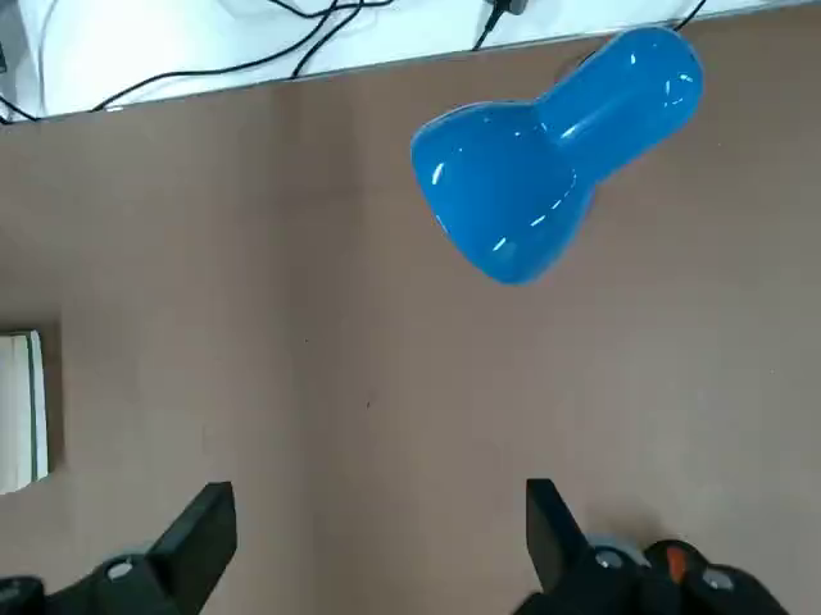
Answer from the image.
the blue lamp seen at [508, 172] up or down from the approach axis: Up.
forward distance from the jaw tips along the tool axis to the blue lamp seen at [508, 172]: 3.9 in.
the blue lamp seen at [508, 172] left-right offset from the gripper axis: Right: 2.2 in.
